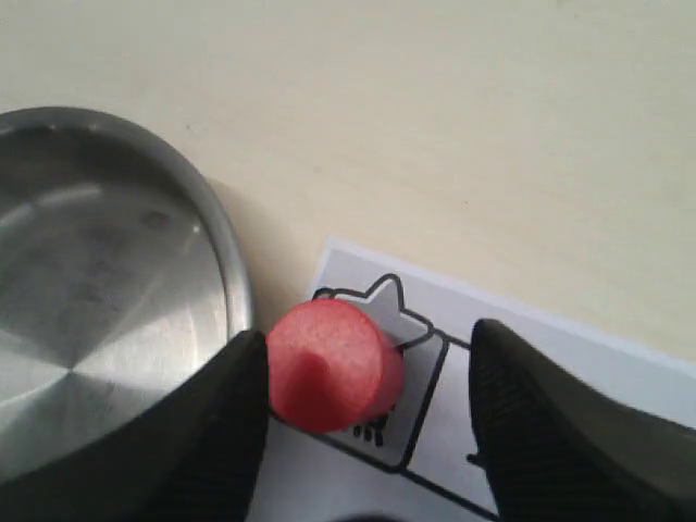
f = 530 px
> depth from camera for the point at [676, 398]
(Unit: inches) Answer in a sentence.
Relative to the camera, the point at [676, 398] sits at a depth of 6.7 in.
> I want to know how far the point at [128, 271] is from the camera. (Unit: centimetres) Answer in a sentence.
The z-distance from the camera to the point at [128, 271] is 21.8 cm.
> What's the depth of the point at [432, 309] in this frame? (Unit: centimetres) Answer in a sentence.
The estimated depth of the point at [432, 309] from the camera is 19.3 cm.
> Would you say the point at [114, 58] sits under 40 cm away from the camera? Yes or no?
Yes
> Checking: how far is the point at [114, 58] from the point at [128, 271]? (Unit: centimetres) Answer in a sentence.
Measured in 3D, the distance from the point at [114, 58] to the point at [128, 271] is 10.7 cm.
